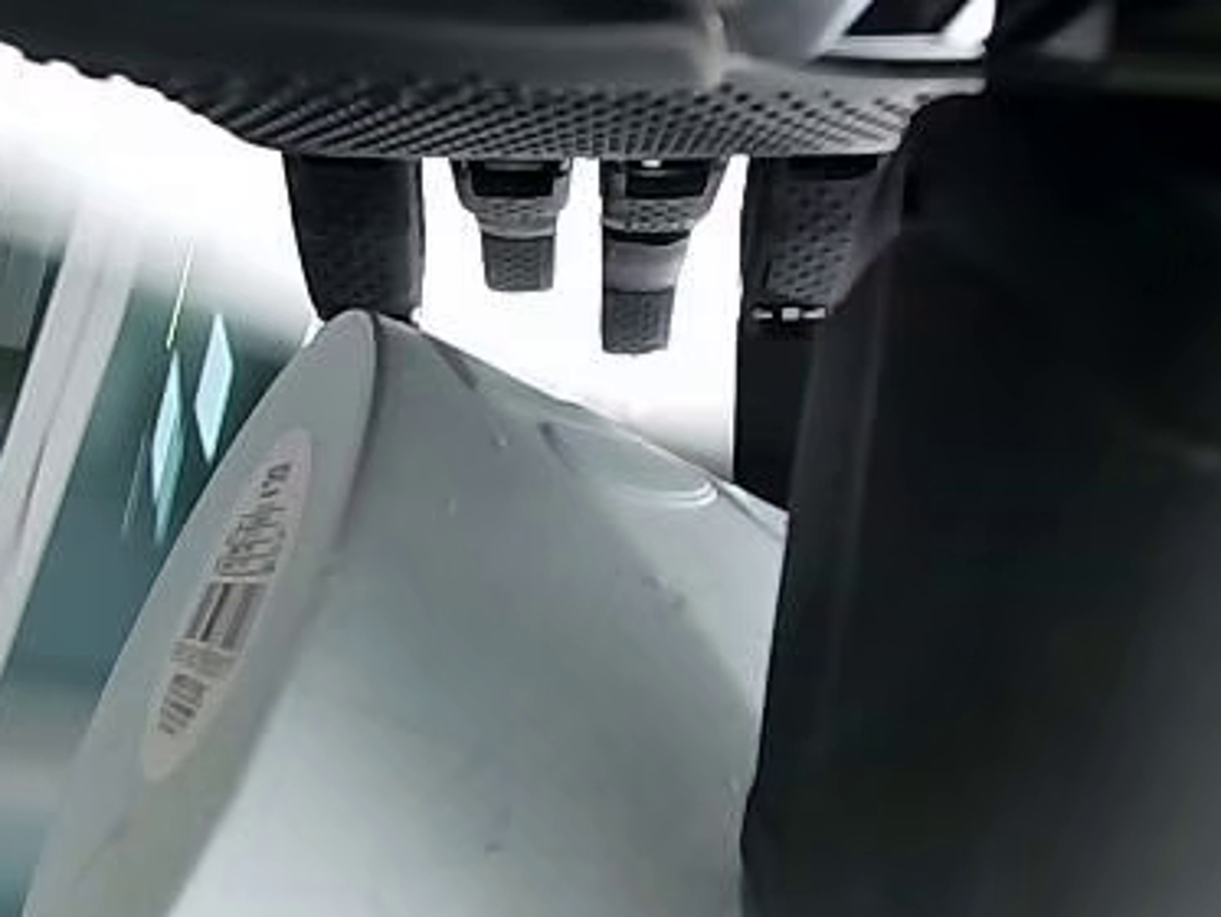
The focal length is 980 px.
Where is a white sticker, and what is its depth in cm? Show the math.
Location: (260, 532)
Opposite edges: (154, 776), (303, 430)
Span in the image = √((303 - 154)² + (776 - 430)²) = 377 px
Physical span ≈ 3.5 cm
Depth = focal length × physical span / span in the image = 980 × 3.5 / 377 = 9.1 cm
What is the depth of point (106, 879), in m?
0.09
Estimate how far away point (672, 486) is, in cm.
9.3
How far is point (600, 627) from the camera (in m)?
0.08
